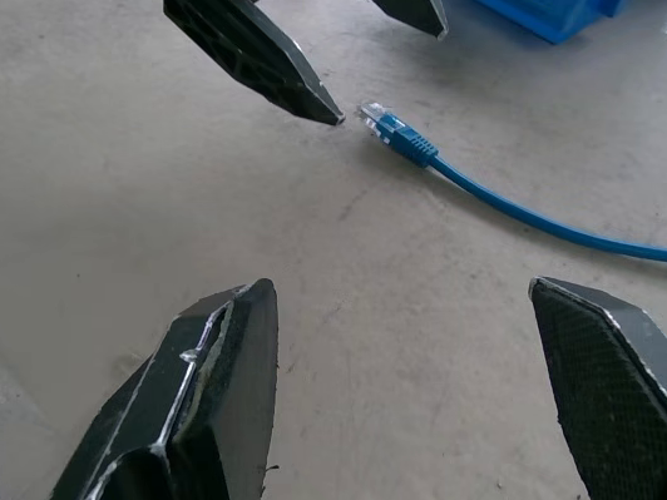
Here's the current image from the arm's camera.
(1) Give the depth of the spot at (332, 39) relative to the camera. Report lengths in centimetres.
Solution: It's 26.3 centimetres away.
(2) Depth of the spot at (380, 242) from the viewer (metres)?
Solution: I'd say 0.189 metres.
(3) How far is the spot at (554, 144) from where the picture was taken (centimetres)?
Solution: Estimated at 21.8 centimetres.
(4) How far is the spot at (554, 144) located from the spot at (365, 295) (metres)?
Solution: Around 0.116 metres, point to point.
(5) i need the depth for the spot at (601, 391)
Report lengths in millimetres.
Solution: Maybe 73 millimetres.
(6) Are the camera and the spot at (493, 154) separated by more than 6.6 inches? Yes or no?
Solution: Yes.
